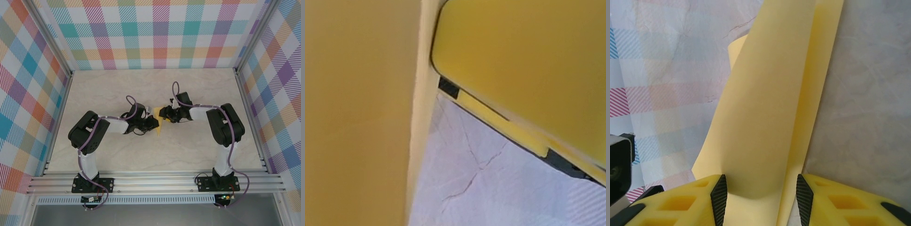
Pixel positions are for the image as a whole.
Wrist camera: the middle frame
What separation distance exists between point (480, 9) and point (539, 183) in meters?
0.21

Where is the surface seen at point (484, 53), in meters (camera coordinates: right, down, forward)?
(0.005, -0.011, 0.068)

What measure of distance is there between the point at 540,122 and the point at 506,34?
0.054 ft

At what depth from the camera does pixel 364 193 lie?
0.10 metres

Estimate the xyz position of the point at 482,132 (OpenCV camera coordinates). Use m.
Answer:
(0.012, 0.009, 0.173)

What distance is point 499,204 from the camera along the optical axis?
7.90 inches

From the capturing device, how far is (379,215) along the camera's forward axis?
0.361ft

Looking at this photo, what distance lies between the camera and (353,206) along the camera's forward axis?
0.329 feet

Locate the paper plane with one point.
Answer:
(338, 71)

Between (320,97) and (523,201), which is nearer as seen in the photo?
(320,97)

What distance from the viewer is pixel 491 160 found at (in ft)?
0.61

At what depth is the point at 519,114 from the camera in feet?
0.21

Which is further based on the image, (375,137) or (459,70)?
(375,137)

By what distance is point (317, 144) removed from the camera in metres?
0.09

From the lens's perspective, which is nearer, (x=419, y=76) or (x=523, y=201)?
(x=419, y=76)

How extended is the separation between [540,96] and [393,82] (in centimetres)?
5.3

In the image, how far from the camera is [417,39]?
0.11m
